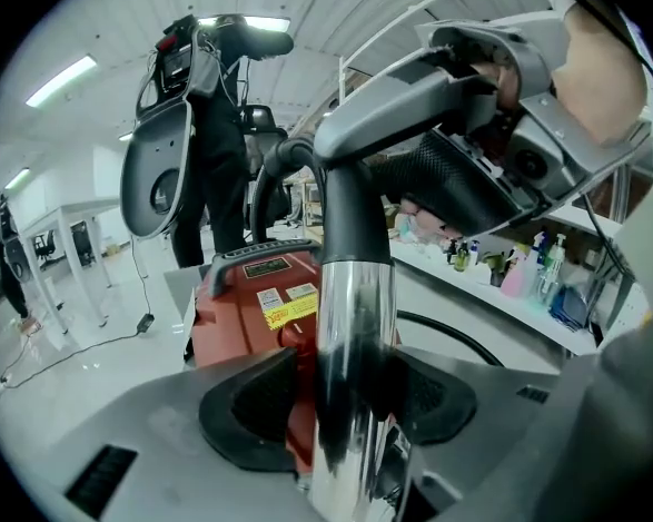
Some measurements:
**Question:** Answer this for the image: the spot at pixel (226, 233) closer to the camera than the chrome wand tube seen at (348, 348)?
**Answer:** Nope.

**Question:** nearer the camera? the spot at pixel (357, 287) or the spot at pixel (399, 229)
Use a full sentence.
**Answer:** Depth-wise, of the spot at pixel (357, 287) and the spot at pixel (399, 229), the nearer is the spot at pixel (357, 287).

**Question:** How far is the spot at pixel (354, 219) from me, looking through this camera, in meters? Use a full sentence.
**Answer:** The spot at pixel (354, 219) sits 0.078m from the camera.

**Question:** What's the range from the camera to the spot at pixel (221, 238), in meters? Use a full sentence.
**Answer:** In camera coordinates, the spot at pixel (221, 238) has a depth of 0.673m.

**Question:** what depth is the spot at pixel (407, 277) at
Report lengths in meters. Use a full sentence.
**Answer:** Measured from the camera, the spot at pixel (407, 277) is 1.074m away.

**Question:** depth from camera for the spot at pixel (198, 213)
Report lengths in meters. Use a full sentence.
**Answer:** From where the picture was taken, the spot at pixel (198, 213) is about 0.644m away.

